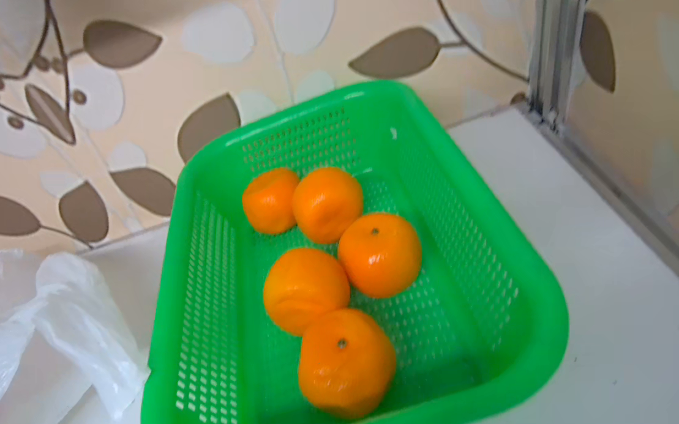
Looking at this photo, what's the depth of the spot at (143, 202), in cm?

56.2 cm

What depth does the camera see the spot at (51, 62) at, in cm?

45.0 cm

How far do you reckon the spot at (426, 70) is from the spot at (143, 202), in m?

0.414 m

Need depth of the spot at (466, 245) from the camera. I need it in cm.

33.2 cm

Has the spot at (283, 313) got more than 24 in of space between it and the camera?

no

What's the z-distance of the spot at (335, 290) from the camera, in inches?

13.4 in

